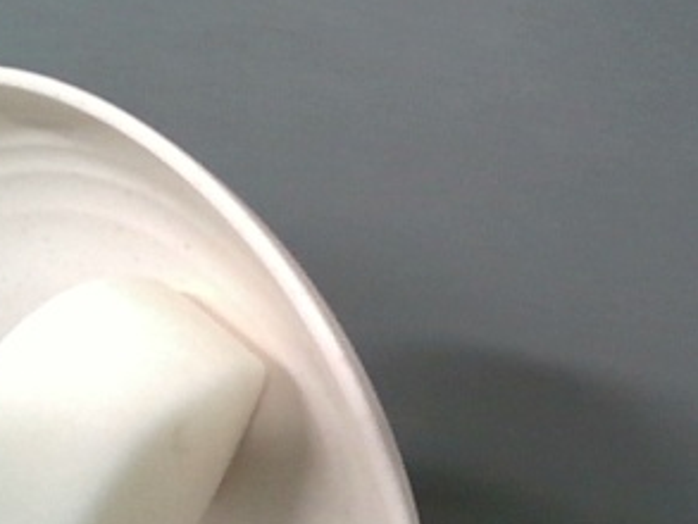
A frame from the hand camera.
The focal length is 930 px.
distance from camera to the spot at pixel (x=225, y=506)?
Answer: Close to 18.5 cm.
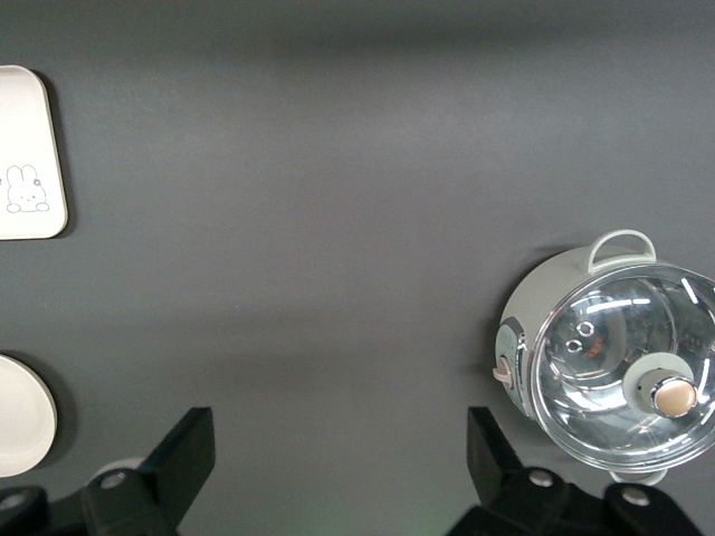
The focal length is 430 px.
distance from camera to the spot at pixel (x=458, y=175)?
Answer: Close to 55.7 cm.
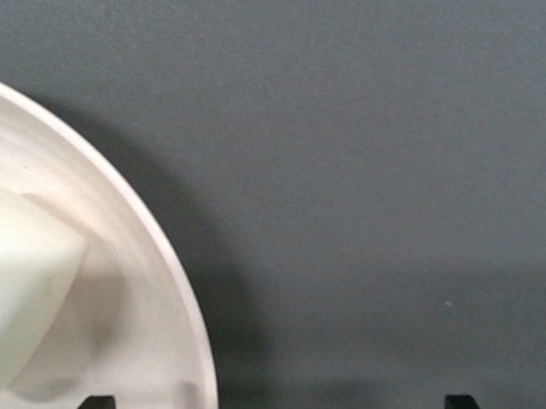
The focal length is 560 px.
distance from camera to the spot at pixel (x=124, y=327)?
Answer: Close to 16.7 cm.
